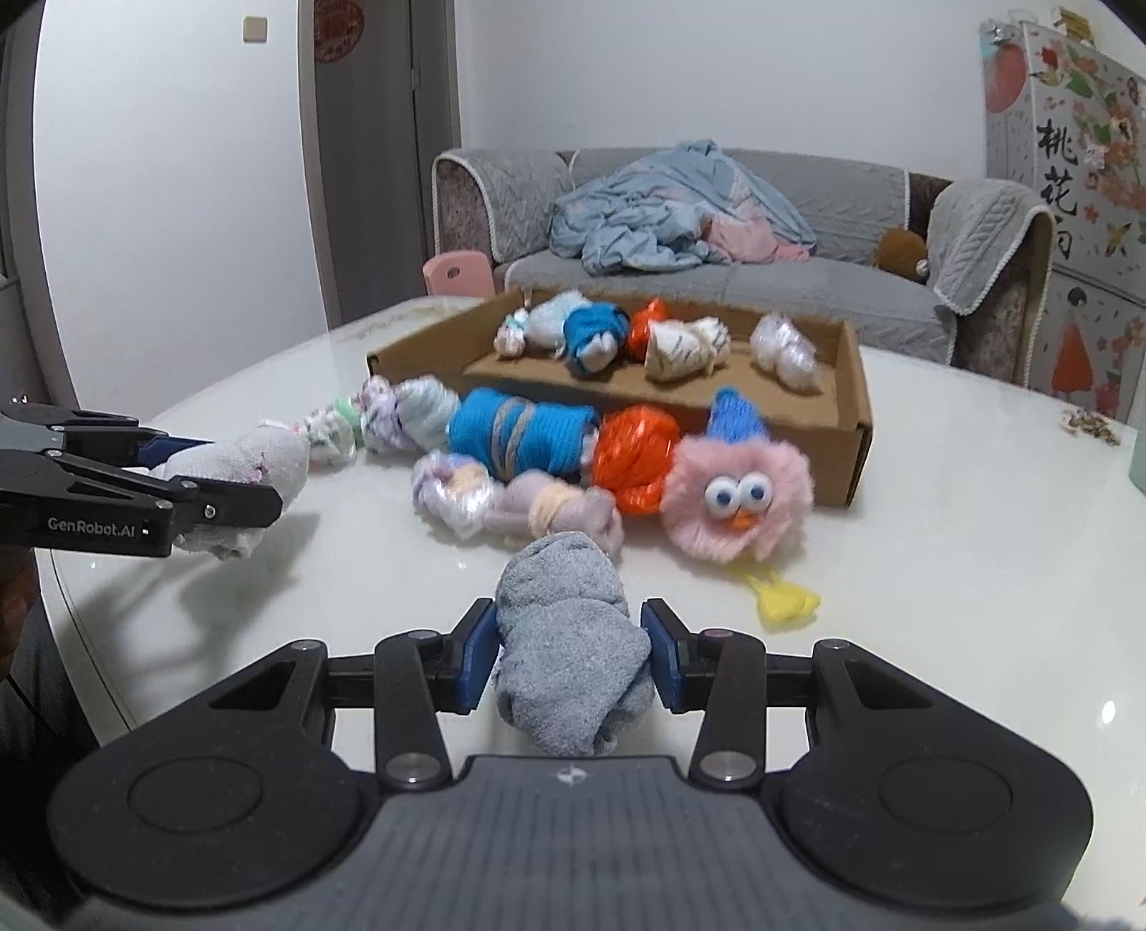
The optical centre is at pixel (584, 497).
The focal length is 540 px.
### Identify the grey sock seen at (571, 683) and give its position relative to the camera as x, y, z in inches, using the axes x right, y down, z forward.
(0.0, 1.7, 4.4)

### With the camera at the origin and axes x right, y down, z forward, what are the coordinates of the blue knitted hat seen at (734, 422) in inches?
(2.9, -1.2, 9.2)

